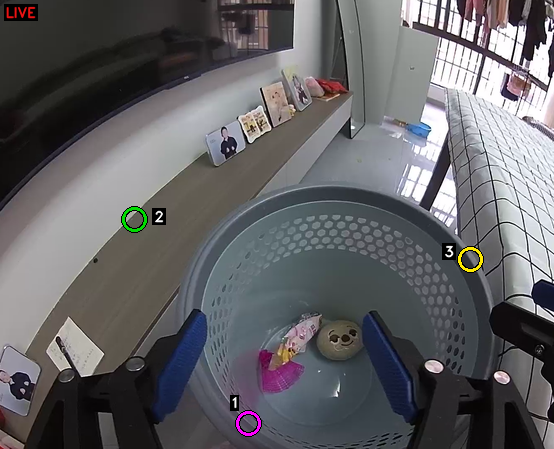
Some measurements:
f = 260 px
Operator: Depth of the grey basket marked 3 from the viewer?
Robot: 18.8 centimetres
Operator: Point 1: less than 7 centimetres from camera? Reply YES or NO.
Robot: NO
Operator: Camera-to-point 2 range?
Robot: 70.2 centimetres
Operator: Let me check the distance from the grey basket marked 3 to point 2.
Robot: 80.1 centimetres
